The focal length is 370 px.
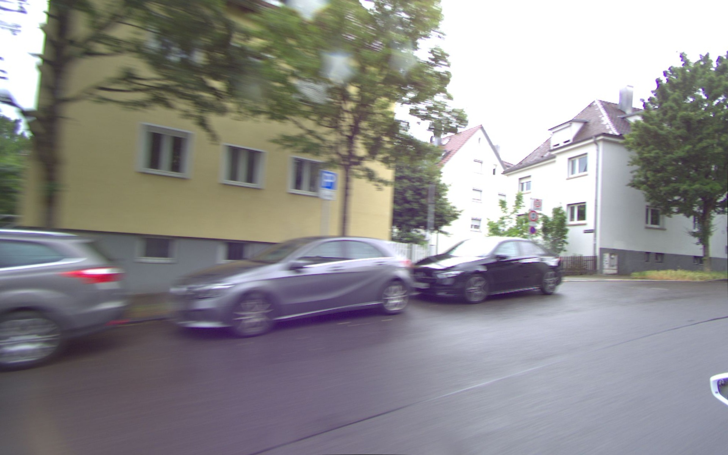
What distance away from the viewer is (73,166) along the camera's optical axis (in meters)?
8.91

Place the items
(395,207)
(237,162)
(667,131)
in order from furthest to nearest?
(667,131)
(395,207)
(237,162)

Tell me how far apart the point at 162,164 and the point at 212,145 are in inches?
54.9

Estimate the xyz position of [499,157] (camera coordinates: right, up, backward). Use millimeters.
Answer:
(13927, 7338, -39037)

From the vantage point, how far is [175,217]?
32.8ft

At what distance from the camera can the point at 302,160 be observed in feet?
39.4

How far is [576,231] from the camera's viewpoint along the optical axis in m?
22.1

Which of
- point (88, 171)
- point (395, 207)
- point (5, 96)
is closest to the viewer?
point (5, 96)

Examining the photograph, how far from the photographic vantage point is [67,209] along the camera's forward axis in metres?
8.85

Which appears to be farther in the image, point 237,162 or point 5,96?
point 237,162

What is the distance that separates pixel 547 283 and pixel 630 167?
42.8ft

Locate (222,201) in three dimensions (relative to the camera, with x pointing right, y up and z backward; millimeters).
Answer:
(-4113, 785, -10600)

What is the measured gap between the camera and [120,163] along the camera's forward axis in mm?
9376

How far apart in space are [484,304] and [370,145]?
5103mm

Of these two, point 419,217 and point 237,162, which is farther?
point 419,217

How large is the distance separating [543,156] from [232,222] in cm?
2321

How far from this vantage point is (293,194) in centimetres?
1168

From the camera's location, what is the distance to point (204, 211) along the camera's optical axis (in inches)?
409

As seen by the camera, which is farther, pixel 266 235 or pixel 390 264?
pixel 266 235

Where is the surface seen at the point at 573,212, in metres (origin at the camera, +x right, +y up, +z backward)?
(12.58, 1.06, -22.68)

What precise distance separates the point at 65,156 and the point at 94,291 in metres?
6.29

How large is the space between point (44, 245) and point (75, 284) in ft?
1.71

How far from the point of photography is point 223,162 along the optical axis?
10755 mm
